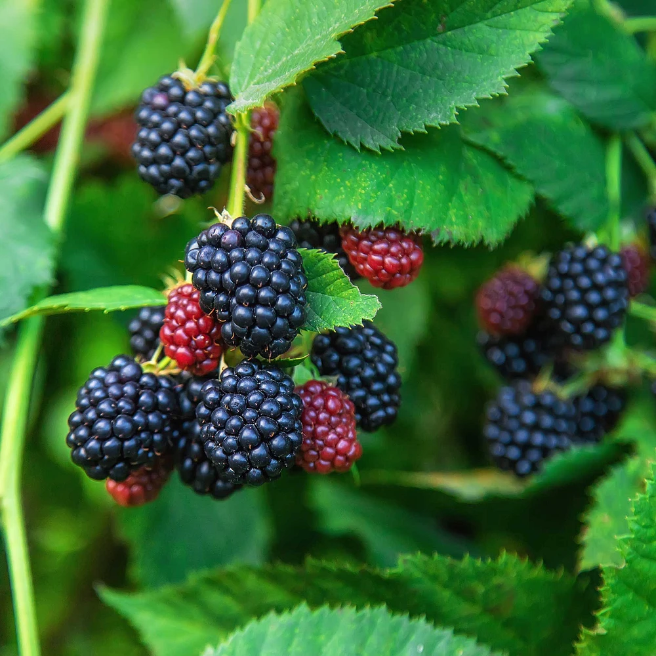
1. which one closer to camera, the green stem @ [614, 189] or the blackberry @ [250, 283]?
the blackberry
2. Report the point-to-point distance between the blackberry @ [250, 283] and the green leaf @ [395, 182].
around 3.9 cm
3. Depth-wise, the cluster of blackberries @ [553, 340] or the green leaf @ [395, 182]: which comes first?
the green leaf
